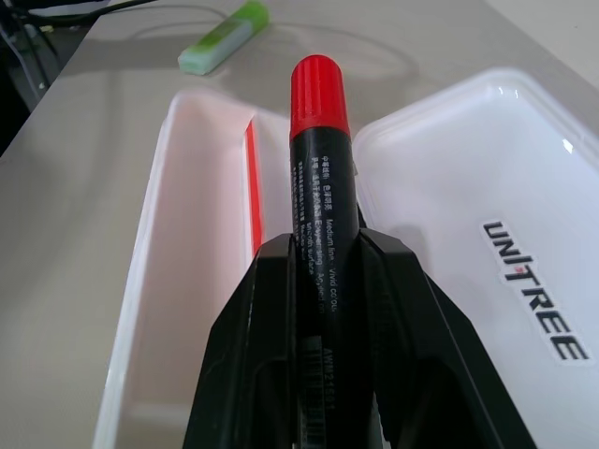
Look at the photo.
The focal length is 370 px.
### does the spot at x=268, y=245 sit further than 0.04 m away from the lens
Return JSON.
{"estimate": true}

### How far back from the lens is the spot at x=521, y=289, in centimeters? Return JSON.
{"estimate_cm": 12.3}

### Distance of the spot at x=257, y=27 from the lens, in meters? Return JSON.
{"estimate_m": 0.357}

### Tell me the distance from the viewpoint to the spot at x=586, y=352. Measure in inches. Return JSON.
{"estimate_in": 4.2}

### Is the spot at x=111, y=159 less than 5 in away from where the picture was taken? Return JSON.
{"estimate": false}

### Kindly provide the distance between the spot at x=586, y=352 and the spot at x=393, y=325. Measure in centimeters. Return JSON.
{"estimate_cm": 8.2}

